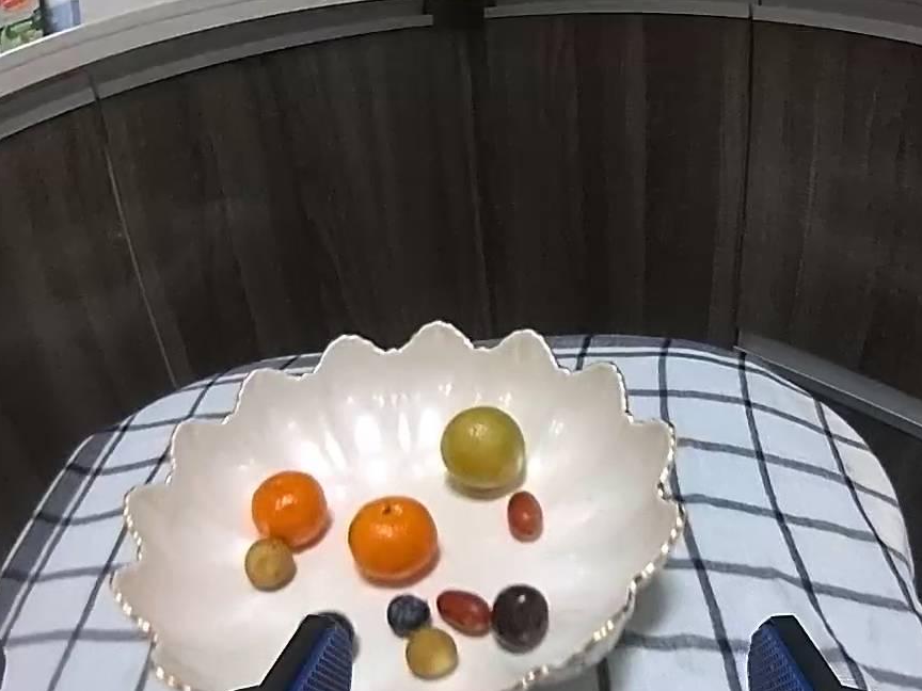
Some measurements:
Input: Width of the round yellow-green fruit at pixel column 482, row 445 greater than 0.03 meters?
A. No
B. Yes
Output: B
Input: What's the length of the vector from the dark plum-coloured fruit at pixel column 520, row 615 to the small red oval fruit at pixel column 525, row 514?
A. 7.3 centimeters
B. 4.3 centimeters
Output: A
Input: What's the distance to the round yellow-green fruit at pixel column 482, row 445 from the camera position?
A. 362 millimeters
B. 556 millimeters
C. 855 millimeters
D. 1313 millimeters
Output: A
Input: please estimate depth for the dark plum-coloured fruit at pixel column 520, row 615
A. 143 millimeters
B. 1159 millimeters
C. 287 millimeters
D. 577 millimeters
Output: C
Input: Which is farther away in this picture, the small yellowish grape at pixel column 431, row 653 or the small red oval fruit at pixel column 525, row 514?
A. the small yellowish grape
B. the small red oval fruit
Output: B
